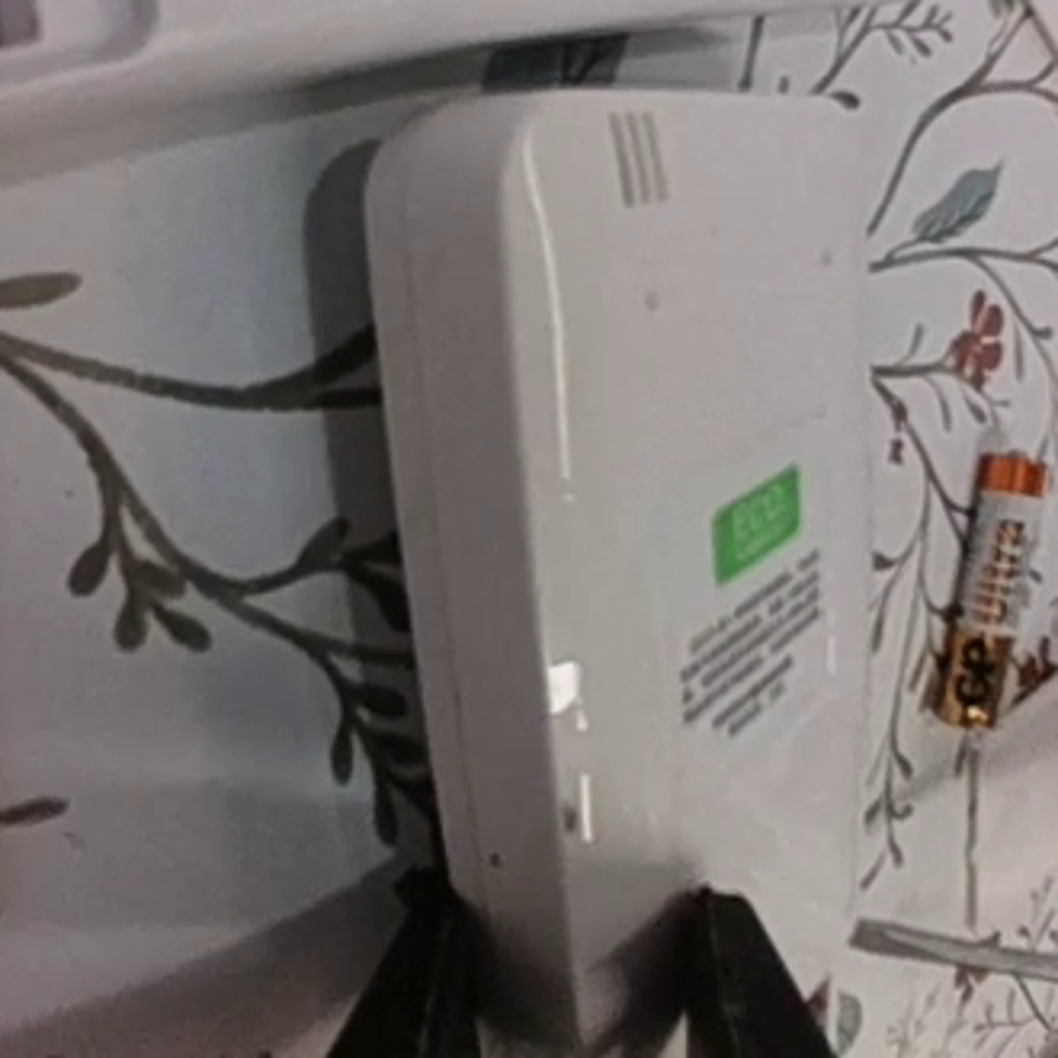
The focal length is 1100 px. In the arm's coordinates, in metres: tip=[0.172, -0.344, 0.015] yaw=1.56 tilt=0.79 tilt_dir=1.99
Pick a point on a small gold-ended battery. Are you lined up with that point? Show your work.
Small gold-ended battery: at (1014, 479)
Where the gripper would land if it went straight down: (579, 940)
Offset right in the image ≈ 0.095 m
Offset up in the image ≈ 0.029 m
Image right, in the arm's axes = (cos(yaw), sin(yaw)) = (cos(1.56), sin(1.56)) = (0.011, 1.000)
Image up, in the arm's axes = (-sin(yaw), cos(yaw)) = (-1.000, 0.011)
Move = offset right · image right + offset up · image up = 0.095 · (0.011, 1.000) + 0.029 · (-1.000, 0.011) = (-0.028, 0.095) m
New position = tip + move = (0.172, -0.344) + (-0.028, 0.095) = (0.144, -0.249) m
Distance to move = √((-0.028)² + 0.095²) = 0.099 m
Lined up (within 0.02 m)? 0.099 ≥ 0.02, so no
